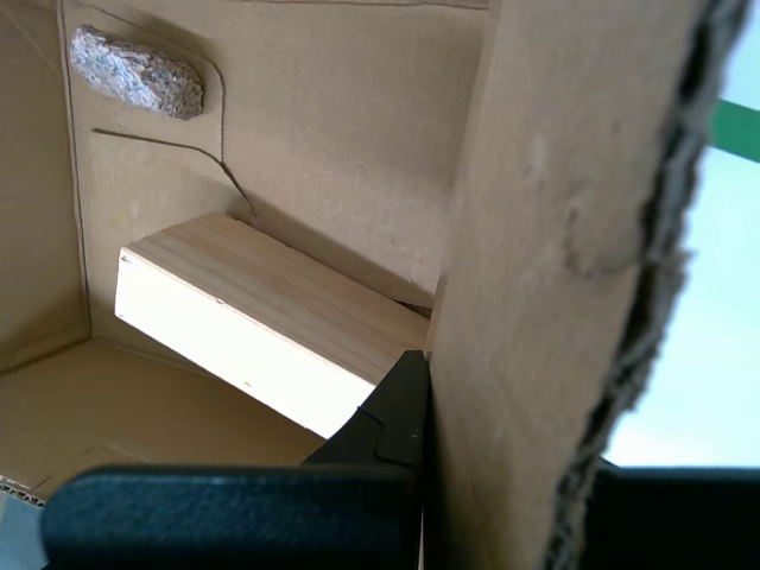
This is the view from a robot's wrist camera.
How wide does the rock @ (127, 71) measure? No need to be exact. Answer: roughly 1 in
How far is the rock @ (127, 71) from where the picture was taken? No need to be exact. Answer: Maybe 9 in.
